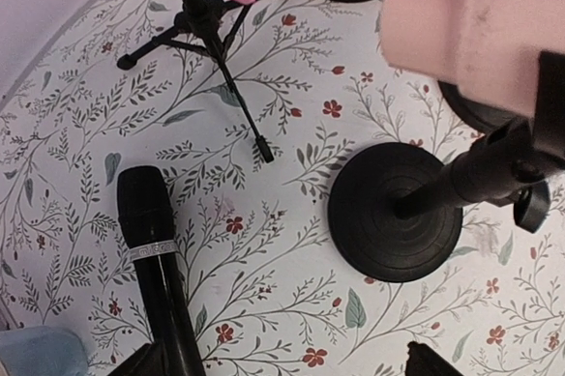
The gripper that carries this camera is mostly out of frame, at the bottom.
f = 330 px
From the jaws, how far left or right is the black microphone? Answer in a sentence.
The left/right displacement of the black microphone relative to the tool tip is 4.1 inches to the left.
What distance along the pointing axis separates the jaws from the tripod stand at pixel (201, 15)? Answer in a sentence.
In the pointing direction, the distance still to close between the jaws and the tripod stand at pixel (201, 15) is 7.3 inches.
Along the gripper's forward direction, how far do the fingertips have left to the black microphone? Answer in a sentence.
Along the tool axis, the black microphone sits beyond the tool tip by 5.7 inches.
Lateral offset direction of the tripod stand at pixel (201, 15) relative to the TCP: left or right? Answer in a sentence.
Relative to my fingers, the tripod stand at pixel (201, 15) is on my left.
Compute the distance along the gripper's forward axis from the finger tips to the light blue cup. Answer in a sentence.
Counting only the direction the gripper points, the light blue cup is ahead of the jaw tips by 1.5 inches.
